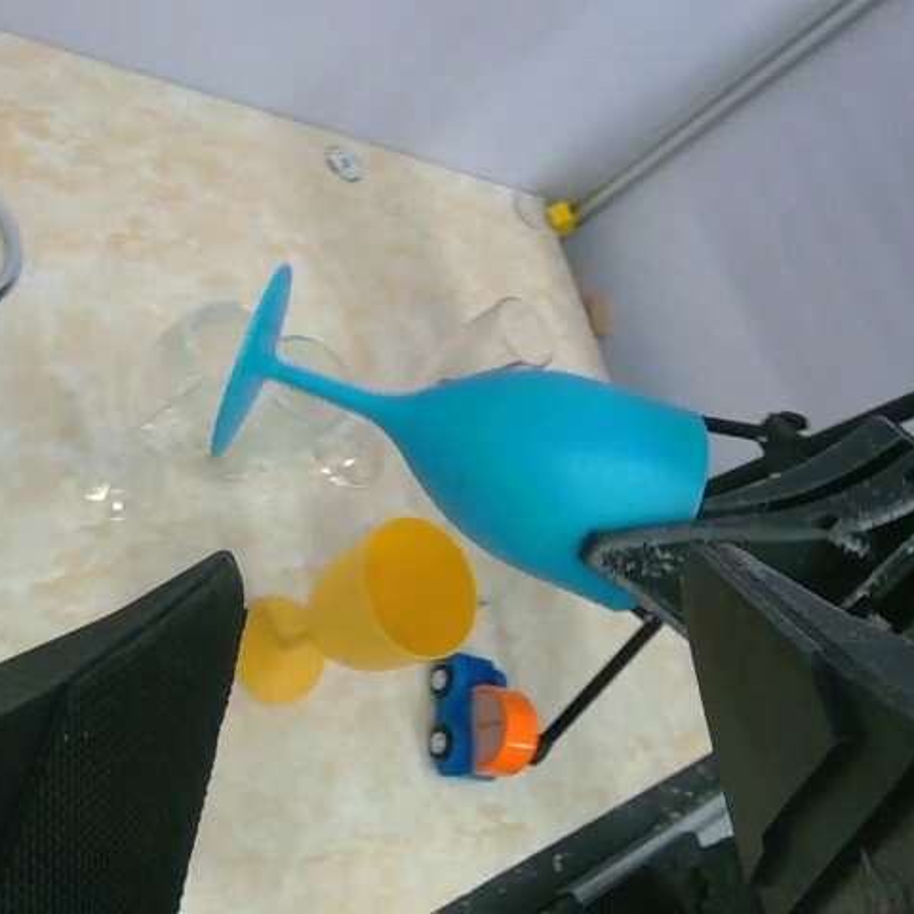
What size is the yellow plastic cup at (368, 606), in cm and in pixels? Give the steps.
True size ~ 10.2 cm
Edge pixels: (310, 629), (469, 569)
Size in pixels = sqrt((469 - 310)**2 + (629 - 569)**2) = 170 px
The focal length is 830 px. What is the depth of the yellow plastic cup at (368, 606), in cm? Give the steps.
Depth = focal length * true size / size in pixels = 830 * 10.2 / 170 = 49.8 cm
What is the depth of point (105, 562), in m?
0.52
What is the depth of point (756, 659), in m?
0.11
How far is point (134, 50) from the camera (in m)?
0.68
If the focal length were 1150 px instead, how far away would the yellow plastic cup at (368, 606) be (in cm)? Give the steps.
Depth = focal length * true size / size in pixels = 1150 * 10.2 / 170 = 69.0 cm
